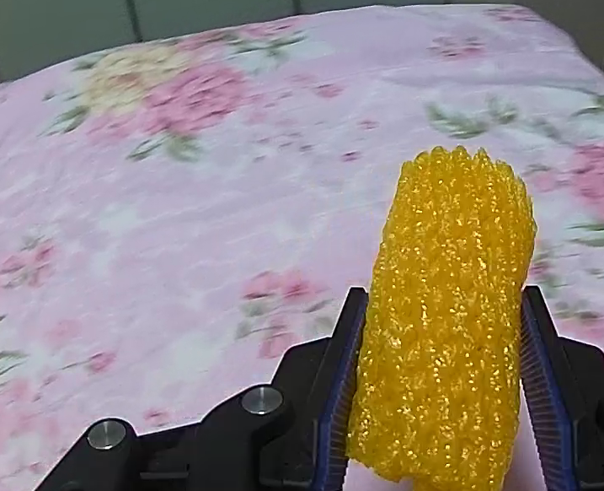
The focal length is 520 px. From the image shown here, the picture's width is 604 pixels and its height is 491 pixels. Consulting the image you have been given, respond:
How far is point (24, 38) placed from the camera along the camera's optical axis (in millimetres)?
954

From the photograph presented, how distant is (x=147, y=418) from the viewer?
0.693 ft

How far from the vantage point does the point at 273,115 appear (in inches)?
13.32

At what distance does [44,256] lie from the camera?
0.928 ft

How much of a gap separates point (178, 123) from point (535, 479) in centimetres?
29.9

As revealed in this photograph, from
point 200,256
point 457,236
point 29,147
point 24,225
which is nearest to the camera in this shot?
point 457,236

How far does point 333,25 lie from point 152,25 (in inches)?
29.75

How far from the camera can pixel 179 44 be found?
41.9cm

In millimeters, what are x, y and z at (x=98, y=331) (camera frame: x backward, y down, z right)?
(-244, 44, -104)

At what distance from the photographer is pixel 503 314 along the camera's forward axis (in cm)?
9.5

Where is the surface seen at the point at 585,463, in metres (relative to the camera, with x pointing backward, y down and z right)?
(-0.061, 0.033, 0.038)

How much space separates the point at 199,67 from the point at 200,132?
3.22 inches

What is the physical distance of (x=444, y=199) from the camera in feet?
0.36

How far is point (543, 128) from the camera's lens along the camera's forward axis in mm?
294

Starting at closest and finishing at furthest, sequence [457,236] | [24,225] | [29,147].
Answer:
[457,236] → [24,225] → [29,147]

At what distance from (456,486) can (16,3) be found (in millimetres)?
1166

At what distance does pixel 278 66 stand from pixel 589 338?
288 mm

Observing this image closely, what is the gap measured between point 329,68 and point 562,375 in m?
0.33

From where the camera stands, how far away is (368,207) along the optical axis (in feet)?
0.90

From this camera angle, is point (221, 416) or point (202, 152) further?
point (202, 152)

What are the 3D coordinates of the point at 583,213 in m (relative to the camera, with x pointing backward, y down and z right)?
(-0.242, -0.015, 0.145)

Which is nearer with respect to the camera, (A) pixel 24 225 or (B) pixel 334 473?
(B) pixel 334 473

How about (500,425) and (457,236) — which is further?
(457,236)
